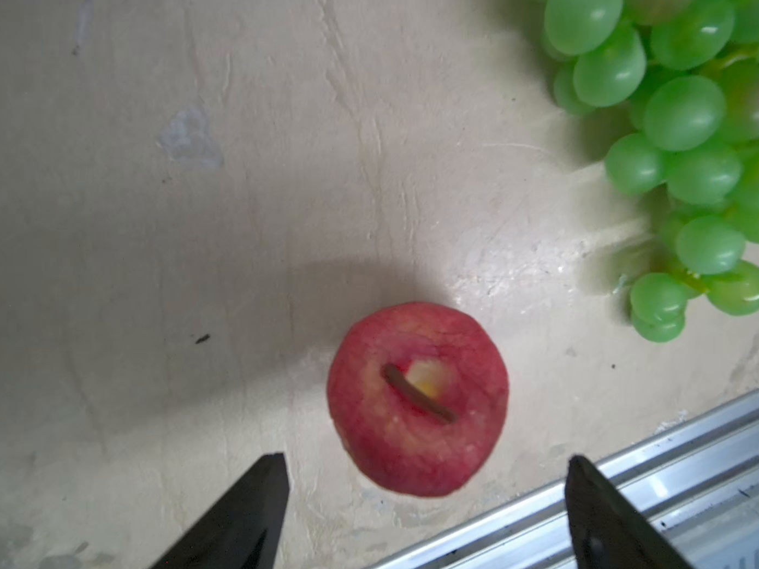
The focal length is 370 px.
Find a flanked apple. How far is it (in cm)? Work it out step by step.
Pixel: (419, 378)
Opposite edges: (329, 372), (503, 423)
Size in pixels = sqrt((503 - 329)^2 + (423 - 372)^2) = 181 px
Actual size ≈ 5.5 cm
Depth = focal length * actual size / size in pixels = 370 * 5.5 / 181 = 11.2 cm
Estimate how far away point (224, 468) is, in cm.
13.9
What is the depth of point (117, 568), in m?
0.139
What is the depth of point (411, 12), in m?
0.118
